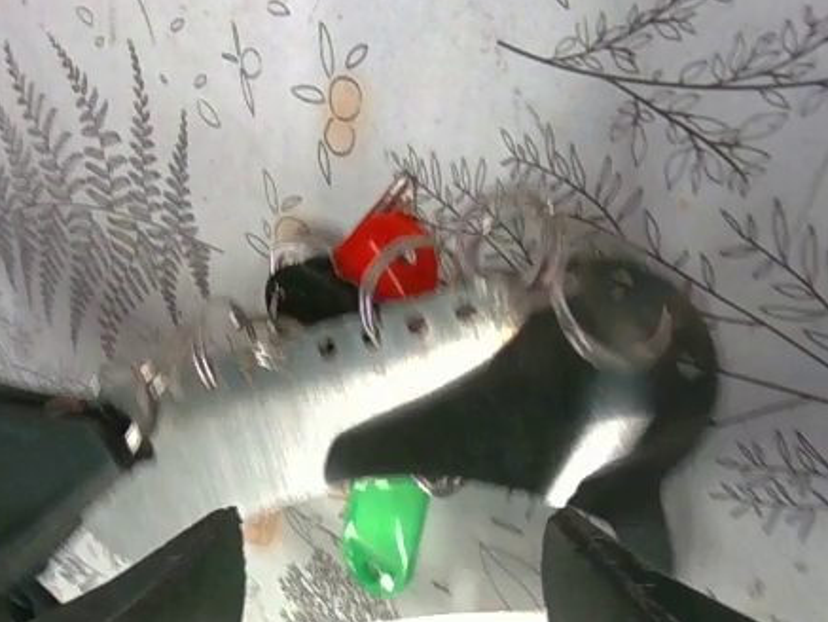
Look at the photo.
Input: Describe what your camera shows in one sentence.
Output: A shiny metal piece with a row of holes and metal rings sits in front of a pale surface patterned with leaves and ferns, with red, black and green items around it.
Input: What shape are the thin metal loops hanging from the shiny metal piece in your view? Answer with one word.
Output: Round
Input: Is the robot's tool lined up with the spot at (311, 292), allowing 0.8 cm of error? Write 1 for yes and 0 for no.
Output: 0
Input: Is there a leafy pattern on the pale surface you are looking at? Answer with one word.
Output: Yes
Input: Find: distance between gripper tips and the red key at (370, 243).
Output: Roughly 6.3 cm
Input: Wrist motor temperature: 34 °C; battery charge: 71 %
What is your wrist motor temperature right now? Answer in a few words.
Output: 34 °C
